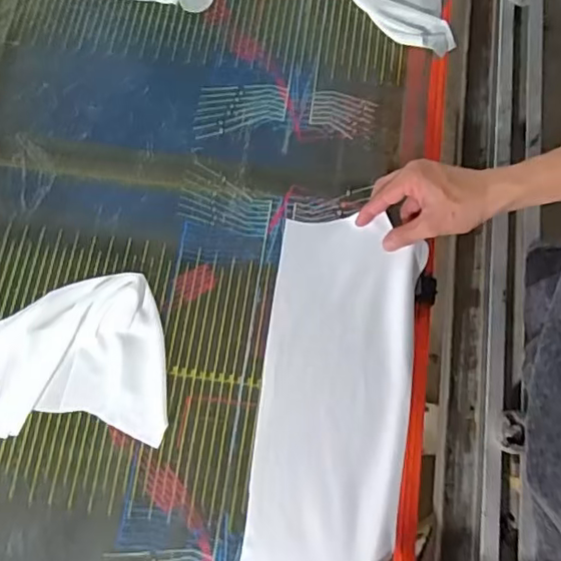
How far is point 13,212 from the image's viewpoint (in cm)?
66.3

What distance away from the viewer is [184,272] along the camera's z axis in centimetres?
64.2

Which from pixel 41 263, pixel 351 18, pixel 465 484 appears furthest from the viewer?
pixel 351 18

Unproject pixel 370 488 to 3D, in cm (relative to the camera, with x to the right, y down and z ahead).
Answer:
(8.8, 20.2, 59.6)

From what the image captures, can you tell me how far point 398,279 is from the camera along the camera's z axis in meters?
0.627

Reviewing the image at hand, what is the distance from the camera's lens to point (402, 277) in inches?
24.67

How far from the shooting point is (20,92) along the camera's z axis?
70.2 centimetres

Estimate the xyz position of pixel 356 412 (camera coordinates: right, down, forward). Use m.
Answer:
(0.078, 0.133, 0.618)

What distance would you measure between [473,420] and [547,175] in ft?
0.827

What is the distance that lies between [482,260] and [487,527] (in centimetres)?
26.3

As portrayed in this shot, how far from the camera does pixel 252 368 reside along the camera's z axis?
623mm

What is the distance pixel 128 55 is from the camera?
69.3cm

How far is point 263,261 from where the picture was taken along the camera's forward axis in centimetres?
64.9

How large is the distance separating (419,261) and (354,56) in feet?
0.877

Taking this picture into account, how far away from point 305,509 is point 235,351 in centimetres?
16.8

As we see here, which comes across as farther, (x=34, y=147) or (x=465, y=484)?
(x=34, y=147)

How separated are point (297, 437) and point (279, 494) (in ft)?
0.183

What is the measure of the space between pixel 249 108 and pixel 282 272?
206 millimetres

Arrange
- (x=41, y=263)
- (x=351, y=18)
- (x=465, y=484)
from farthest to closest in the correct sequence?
(x=351, y=18) → (x=41, y=263) → (x=465, y=484)

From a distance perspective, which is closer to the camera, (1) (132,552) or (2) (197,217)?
(1) (132,552)

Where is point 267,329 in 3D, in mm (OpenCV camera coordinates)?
(-13, 49, 632)

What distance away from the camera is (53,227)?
65.7 cm
